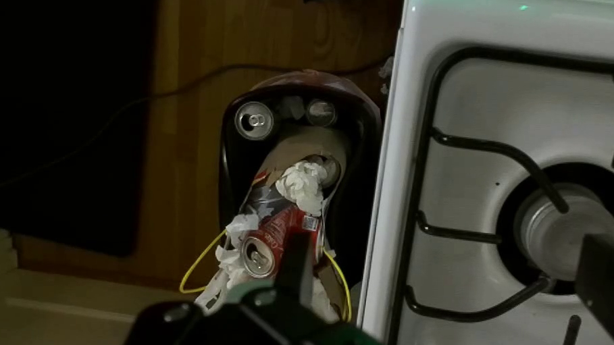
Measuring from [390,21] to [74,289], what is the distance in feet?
3.732

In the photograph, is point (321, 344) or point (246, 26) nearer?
point (321, 344)

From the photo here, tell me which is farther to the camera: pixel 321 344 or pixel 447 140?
pixel 447 140

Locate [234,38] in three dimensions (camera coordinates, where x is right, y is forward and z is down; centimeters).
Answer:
(-17.9, 128.0, -33.6)

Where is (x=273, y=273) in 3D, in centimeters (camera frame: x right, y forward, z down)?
(-4.0, 61.1, 12.4)

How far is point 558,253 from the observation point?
0.326m

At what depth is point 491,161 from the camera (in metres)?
0.334

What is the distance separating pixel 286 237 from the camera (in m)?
0.620

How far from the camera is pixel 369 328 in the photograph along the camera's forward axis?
0.360 meters

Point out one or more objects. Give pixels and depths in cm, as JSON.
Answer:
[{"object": "stovetop", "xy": [488, 103], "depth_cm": 32.4}, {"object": "full trash bin", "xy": [352, 207], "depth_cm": 65.0}]

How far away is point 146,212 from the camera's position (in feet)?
4.717

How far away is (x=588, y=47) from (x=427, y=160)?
0.388ft

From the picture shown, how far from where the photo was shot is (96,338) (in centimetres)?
124.7

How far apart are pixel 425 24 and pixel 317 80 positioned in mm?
520

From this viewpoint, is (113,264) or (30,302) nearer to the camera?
(30,302)

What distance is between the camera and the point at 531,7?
29.0 cm

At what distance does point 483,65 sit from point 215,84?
1069mm

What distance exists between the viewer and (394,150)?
0.329m
